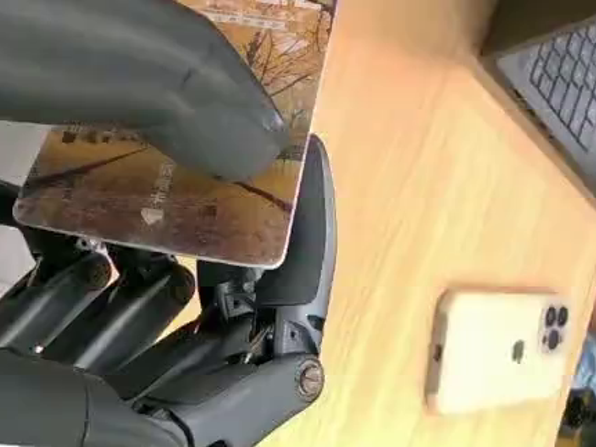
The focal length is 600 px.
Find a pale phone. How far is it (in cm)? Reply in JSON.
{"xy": [498, 360], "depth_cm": 40.4}
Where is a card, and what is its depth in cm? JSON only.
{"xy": [107, 193], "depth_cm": 12.2}
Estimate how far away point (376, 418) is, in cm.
35.0
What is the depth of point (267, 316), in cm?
12.9
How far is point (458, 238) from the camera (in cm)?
38.2
